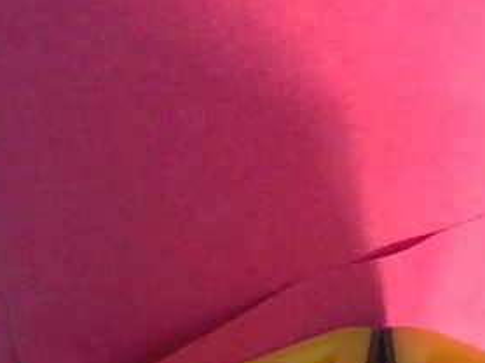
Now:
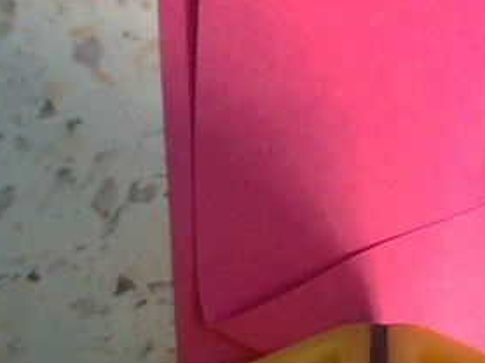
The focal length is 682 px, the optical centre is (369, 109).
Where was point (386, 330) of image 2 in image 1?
on the gripper
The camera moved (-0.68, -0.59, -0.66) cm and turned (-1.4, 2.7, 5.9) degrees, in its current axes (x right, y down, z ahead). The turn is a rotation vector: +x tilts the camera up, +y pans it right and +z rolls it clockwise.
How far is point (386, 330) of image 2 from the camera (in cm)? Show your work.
In image 1: it moves with the camera, so can't triangulate
Estimated depth ≈ 8.5 cm
